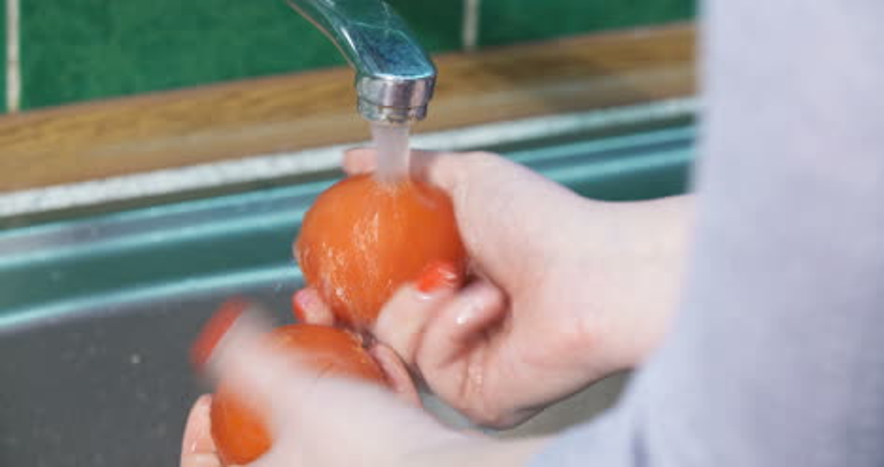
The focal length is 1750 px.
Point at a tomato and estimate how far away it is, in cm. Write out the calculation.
Location: (374, 242)
Opposite edges: (305, 275), (452, 208)
Size in the image = √((452 − 305)² + (275 − 208)²) = 162 px
True size ≈ 6.2 cm
Depth = focal length × true size / size in the image = 1750 × 6.2 / 162 = 67.0 cm
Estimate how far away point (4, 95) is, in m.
0.75
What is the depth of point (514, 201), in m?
0.69
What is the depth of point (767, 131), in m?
0.43
